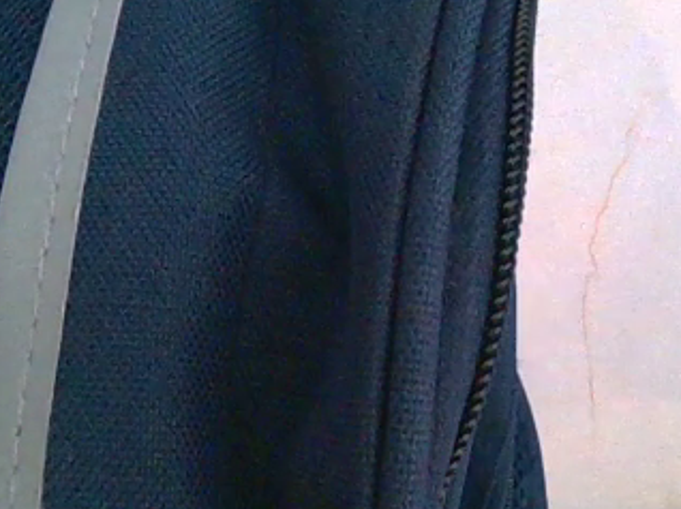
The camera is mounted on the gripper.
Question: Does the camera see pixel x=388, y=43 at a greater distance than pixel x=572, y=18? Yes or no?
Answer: No

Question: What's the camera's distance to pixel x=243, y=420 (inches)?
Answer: 4 inches

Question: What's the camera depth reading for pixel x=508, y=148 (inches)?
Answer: 3 inches

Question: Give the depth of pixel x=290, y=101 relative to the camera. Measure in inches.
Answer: 4 inches

